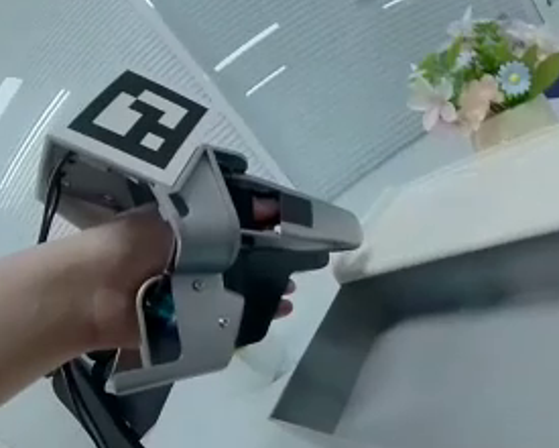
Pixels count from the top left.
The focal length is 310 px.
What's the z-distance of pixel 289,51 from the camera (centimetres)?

Estimated at 94.0cm.

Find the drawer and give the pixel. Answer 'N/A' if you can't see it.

537,369

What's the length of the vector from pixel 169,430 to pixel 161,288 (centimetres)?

The distance is about 42.4cm.

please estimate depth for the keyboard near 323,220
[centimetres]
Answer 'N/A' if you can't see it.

N/A

